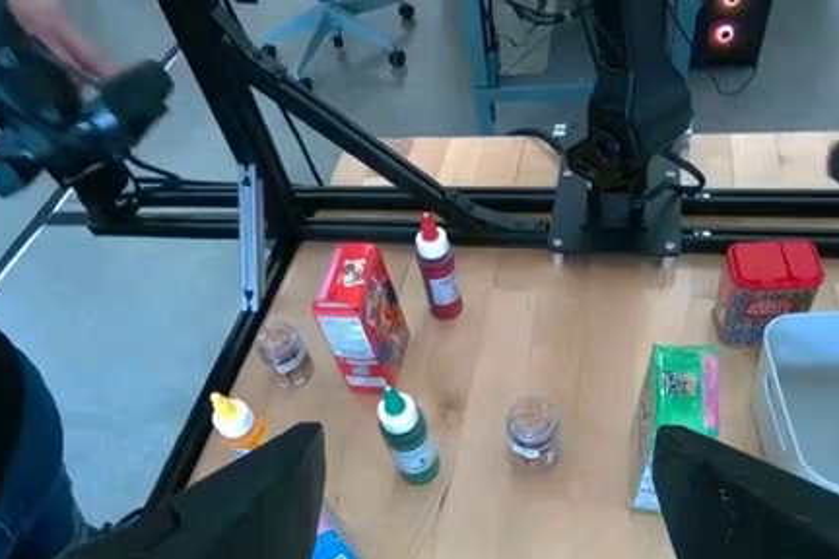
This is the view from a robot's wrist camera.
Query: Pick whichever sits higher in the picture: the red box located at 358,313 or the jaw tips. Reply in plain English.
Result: The red box located at 358,313 is higher in the picture.
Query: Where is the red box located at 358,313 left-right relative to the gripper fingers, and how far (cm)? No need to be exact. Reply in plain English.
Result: Lining my fingers up with the red box located at 358,313 takes a sideways move of 7 centimeters to the left.
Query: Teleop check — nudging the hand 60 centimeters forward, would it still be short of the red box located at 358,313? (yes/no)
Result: No.
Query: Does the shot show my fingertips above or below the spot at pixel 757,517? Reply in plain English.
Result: The fingertips appear above the spot at pixel 757,517 in the shot.
